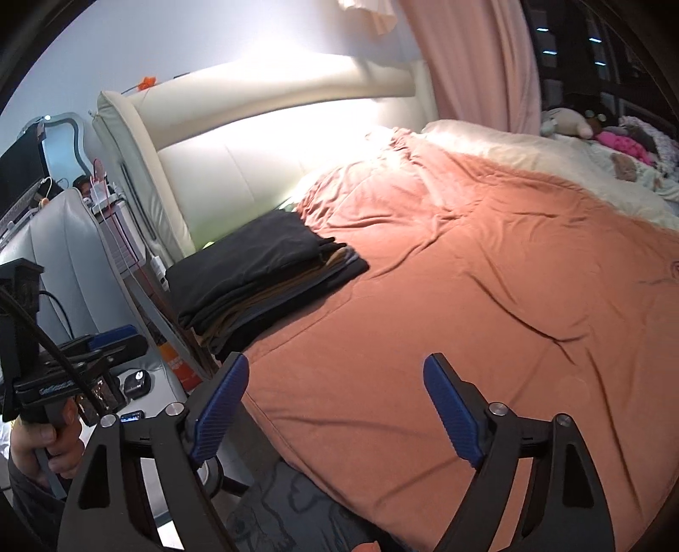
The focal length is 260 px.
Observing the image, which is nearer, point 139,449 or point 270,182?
point 139,449

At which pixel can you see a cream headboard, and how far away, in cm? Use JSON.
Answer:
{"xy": [263, 157], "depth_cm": 97.8}

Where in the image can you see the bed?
[488,297]

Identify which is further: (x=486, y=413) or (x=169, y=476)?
(x=486, y=413)

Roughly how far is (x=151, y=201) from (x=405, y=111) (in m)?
1.40

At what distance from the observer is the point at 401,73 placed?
46.02 inches

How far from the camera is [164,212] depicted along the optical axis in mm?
807

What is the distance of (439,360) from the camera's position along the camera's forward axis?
10.2 cm

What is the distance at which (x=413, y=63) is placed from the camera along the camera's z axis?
3.541ft

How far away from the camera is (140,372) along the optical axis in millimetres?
483

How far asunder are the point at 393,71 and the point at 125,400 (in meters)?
1.88

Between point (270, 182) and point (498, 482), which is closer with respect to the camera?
point (498, 482)

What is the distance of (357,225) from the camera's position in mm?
569

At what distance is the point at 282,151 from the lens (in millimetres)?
1002

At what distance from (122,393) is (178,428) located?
0.63 metres

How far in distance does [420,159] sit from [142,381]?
1019mm

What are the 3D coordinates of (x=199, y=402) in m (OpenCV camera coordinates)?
(-0.047, 0.039, 0.076)

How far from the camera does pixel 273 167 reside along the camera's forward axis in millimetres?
973

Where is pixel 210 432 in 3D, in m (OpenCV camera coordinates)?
(-0.042, 0.048, 0.070)
